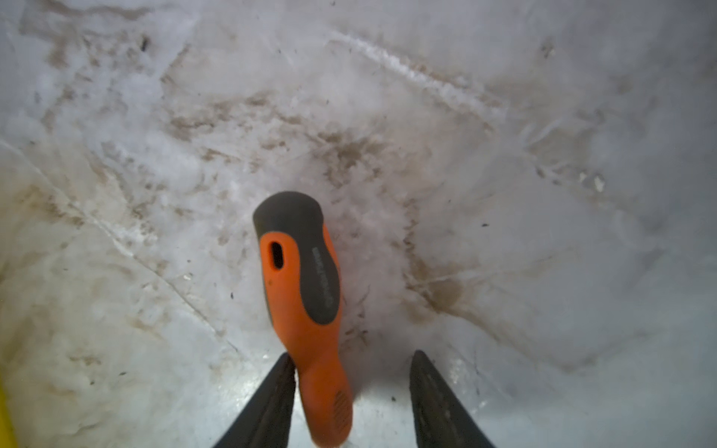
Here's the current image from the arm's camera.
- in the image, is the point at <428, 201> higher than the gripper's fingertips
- Yes.
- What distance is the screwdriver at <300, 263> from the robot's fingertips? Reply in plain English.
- 0.046 m away.
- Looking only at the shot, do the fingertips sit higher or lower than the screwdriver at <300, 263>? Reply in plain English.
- The fingertips are lower in the shot.
